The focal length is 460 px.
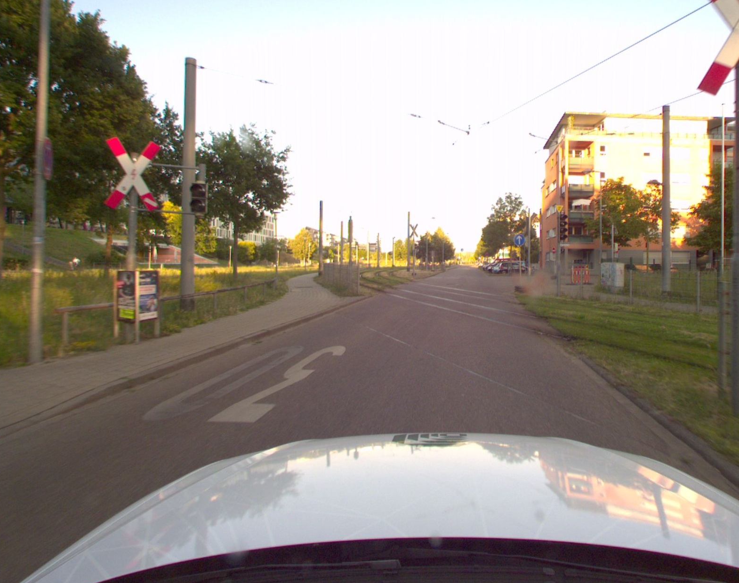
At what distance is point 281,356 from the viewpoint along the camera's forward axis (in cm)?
778

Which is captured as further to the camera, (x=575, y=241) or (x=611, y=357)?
(x=575, y=241)

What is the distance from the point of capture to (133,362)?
23.3 feet

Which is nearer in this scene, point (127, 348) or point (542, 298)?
point (127, 348)

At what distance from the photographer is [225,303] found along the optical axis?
14.0 metres

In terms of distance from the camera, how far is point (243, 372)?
681 centimetres

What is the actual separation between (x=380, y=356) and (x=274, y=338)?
116 inches

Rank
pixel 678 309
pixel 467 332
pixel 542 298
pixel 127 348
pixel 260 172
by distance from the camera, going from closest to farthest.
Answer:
1. pixel 127 348
2. pixel 467 332
3. pixel 678 309
4. pixel 542 298
5. pixel 260 172

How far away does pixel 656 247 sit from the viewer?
45.0 m

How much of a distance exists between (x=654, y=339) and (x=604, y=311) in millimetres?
5040

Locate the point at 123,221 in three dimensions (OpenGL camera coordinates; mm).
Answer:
(-12964, 3791, -26066)

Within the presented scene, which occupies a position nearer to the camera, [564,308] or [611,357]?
[611,357]

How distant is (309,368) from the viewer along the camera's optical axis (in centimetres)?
682

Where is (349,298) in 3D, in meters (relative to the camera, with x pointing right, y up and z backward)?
(-0.66, -0.24, -17.71)

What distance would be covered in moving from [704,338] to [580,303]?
7.51 m

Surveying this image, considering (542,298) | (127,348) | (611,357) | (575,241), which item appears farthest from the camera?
(575,241)

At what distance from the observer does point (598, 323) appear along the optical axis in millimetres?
10261

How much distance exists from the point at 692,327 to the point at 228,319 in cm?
1063

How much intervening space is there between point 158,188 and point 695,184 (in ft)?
164

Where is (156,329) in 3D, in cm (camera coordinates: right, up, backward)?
(-403, -70, -946)

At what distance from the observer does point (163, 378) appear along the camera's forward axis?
6.69m

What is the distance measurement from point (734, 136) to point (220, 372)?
6.75m

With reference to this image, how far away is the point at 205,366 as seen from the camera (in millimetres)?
7332
